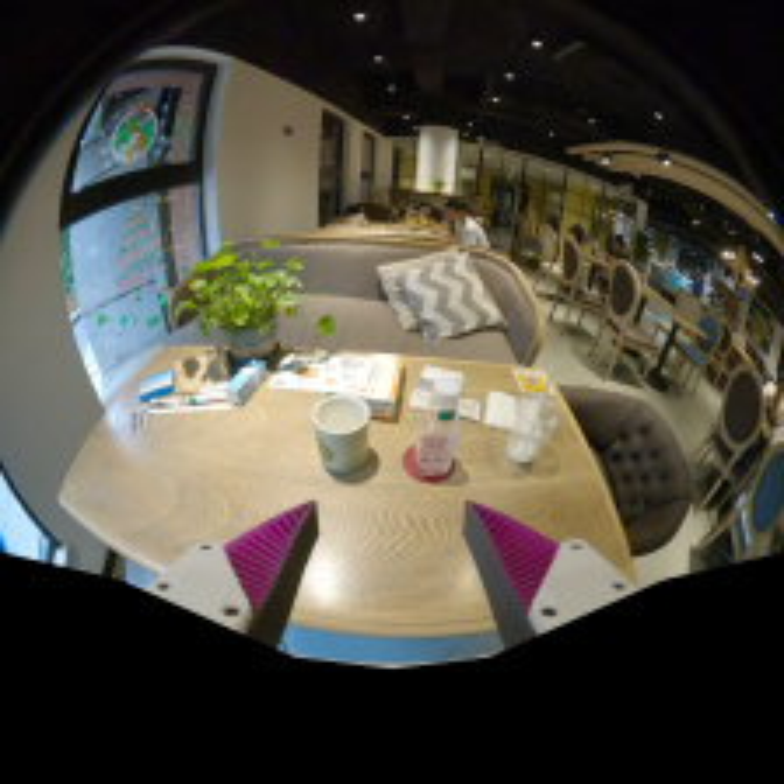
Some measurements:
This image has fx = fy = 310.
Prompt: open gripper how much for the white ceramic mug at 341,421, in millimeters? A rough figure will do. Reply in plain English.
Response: 76 mm, roughly.

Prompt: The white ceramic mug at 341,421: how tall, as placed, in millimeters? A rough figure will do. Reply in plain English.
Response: Its top is 97 mm up.

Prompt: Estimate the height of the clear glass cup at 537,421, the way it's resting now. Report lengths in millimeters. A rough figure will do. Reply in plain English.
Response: I'd say 110 mm.

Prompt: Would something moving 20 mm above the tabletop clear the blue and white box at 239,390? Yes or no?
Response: No

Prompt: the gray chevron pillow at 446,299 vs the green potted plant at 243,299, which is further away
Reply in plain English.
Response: That's the gray chevron pillow.

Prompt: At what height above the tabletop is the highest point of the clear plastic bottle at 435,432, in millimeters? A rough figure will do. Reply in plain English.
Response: It reaches 161 mm.

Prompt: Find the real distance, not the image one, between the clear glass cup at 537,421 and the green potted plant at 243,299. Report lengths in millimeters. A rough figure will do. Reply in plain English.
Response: Roughly 604 mm in a straight line.

